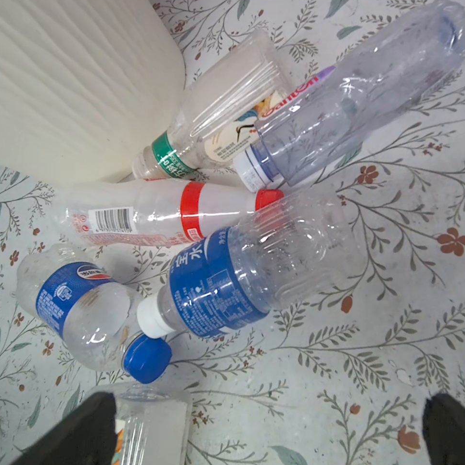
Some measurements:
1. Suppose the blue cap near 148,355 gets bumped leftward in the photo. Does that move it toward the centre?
No.
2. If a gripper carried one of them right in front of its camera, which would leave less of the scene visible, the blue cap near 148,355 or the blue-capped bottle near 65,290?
The blue-capped bottle.
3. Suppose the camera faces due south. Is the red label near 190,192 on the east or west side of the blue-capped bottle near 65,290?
West.
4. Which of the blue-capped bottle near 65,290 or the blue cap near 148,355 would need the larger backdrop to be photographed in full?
The blue-capped bottle.
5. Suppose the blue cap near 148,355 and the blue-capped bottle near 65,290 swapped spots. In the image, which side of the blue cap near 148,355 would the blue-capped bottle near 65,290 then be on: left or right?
Right.
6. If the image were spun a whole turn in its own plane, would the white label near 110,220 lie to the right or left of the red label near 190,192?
Left.
